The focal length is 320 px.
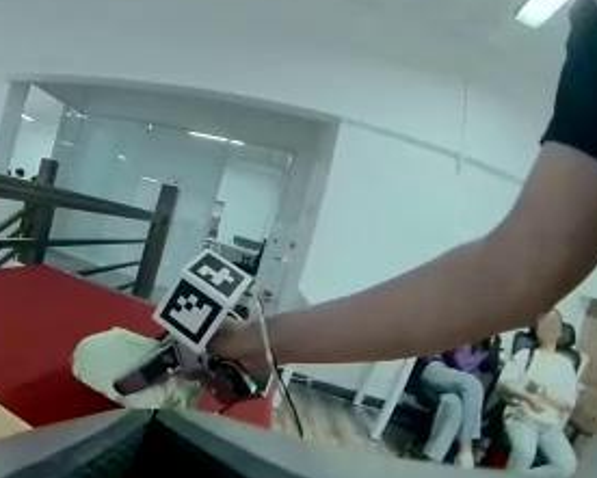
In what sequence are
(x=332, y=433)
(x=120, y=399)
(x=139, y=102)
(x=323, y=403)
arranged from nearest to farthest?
(x=120, y=399), (x=332, y=433), (x=323, y=403), (x=139, y=102)

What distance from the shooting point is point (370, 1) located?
2.918 meters

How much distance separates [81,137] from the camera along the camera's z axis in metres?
4.365

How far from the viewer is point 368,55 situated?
2898 mm

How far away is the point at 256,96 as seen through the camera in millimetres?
2755

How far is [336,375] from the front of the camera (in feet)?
9.490

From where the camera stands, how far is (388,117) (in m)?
2.903

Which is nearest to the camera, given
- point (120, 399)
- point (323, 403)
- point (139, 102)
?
point (120, 399)

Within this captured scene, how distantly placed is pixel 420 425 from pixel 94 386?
117.19 inches

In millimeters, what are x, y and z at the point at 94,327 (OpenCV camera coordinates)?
(-435, 206, 609)

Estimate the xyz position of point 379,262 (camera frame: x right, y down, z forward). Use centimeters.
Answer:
(67.6, 19.3, 291.8)

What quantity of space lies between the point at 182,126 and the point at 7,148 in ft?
8.081

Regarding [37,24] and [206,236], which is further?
[206,236]

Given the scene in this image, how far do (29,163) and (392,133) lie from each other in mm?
5014

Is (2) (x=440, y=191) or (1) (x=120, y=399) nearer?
(1) (x=120, y=399)

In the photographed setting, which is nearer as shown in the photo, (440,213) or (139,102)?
(440,213)

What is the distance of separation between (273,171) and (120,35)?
116.19 inches

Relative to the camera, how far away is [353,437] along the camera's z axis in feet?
7.438

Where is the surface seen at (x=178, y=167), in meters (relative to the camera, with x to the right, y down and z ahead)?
(-1.722, -1.098, 4.629)

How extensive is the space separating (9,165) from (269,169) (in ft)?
12.310

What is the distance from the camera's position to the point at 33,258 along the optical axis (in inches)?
40.04

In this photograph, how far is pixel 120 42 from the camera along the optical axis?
8.547 feet

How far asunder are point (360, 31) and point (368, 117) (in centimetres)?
83.5
